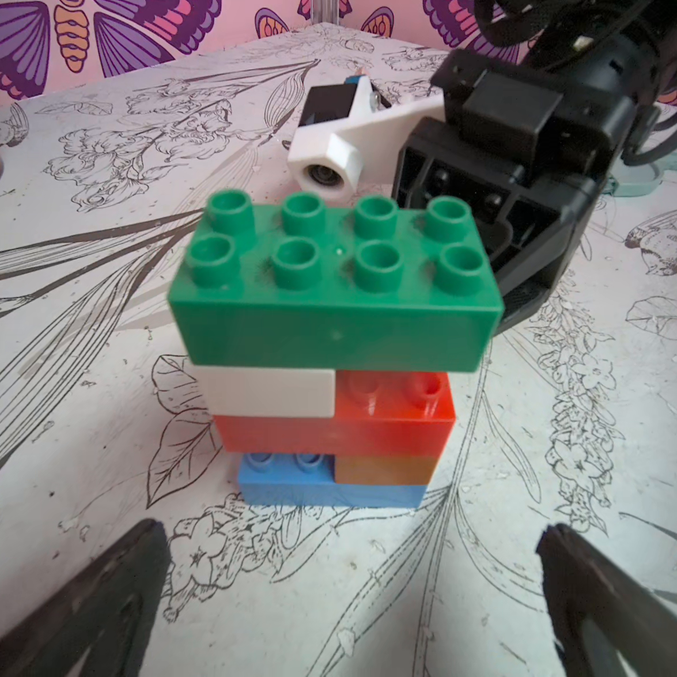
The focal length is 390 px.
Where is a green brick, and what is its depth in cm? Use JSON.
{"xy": [306, 284], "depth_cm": 7.4}
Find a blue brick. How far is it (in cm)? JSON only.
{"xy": [279, 479], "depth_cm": 12.5}
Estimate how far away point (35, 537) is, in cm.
13.0
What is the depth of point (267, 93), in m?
0.410
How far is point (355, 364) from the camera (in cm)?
8.5
